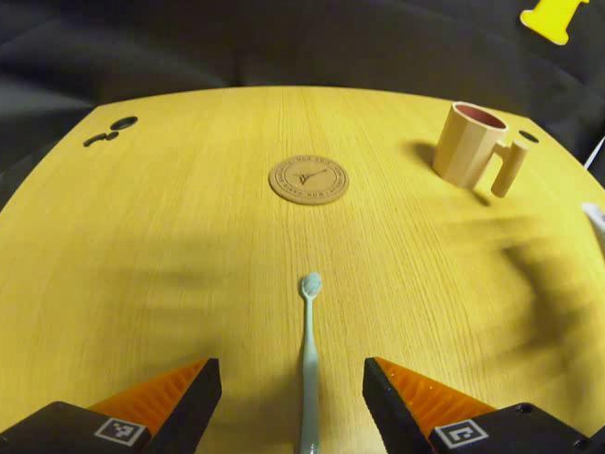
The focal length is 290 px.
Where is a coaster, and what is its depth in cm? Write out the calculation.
Pixel: (309, 178)
Opposite edges: (269, 180), (348, 180)
Size in pixels = 348 − 269 = 79 px
True size ≈ 9.1 cm
Distance from the camera = focal length × true size ÷ size in pixels = 290 × 9.1 ÷ 79 = 33.4 cm
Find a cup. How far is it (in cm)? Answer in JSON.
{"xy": [473, 130], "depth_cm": 27.4}
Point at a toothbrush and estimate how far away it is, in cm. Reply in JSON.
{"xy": [309, 284], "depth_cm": 23.5}
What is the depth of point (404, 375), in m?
0.120
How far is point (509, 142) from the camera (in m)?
0.471
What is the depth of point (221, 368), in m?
0.183
